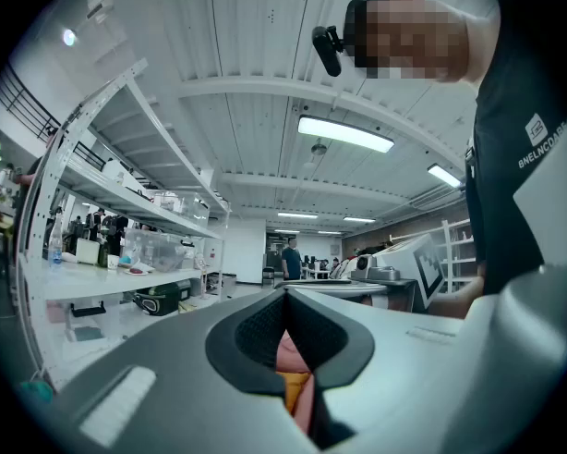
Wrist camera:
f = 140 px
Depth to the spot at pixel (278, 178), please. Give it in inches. Roughly 112.3 inches from the viewpoint.
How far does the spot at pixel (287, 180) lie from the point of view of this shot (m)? Maybe 2.873 metres.
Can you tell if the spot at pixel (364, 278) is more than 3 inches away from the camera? yes
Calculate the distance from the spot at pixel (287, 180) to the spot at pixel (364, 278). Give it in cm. Estimated: 291.2 centimetres.
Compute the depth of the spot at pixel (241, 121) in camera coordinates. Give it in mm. The camera is 1553 millimetres from the spot at pixel (241, 121).
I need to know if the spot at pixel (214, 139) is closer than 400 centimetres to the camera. yes
